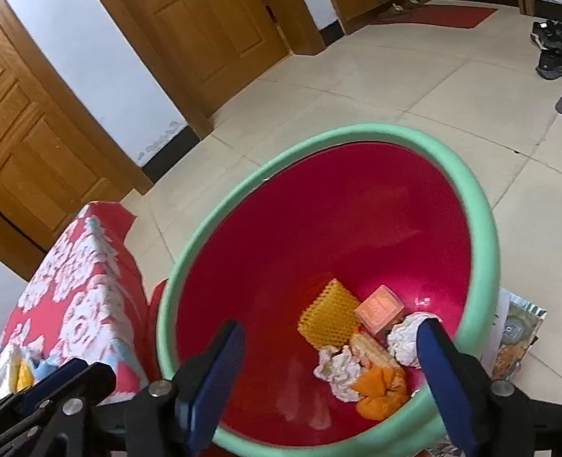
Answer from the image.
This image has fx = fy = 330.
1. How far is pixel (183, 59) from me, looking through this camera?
167.1 cm
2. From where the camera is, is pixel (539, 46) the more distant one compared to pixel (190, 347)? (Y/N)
Y
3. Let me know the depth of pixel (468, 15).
142.9 cm
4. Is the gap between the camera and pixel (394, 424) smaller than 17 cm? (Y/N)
Y
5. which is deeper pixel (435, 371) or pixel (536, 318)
Pixel (536, 318)
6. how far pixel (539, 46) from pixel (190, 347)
167.7 cm
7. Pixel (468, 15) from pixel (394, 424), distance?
219.5 cm
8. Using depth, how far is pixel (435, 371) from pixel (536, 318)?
33.0 cm
